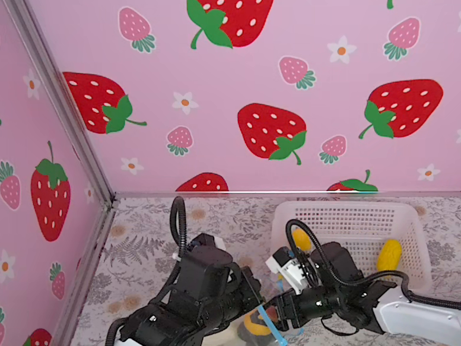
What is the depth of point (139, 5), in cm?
89.2
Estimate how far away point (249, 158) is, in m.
1.18
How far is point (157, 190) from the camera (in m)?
1.28
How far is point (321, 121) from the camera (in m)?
1.10
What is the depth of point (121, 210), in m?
1.21
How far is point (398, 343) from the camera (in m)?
0.95
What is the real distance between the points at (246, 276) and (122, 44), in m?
0.62
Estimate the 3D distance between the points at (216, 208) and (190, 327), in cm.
69.9
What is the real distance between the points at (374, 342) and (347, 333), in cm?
18.9
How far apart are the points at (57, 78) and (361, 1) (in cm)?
68.6
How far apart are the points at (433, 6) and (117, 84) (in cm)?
72.1
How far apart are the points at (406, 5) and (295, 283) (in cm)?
61.1
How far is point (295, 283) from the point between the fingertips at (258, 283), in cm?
7.1
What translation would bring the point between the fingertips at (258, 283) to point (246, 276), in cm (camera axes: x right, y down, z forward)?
-1.0, -2.4, -10.9
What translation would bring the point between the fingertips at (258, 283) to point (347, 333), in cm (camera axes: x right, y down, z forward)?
16.2, 9.2, 0.8
